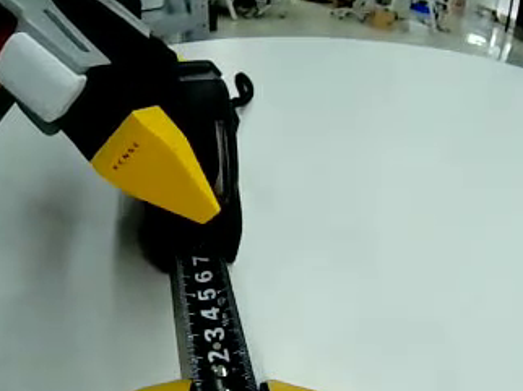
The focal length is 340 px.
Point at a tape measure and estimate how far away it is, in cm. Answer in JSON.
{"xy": [210, 330], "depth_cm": 13.2}
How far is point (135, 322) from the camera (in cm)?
14.9
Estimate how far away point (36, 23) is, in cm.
8.8
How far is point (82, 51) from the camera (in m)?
0.102
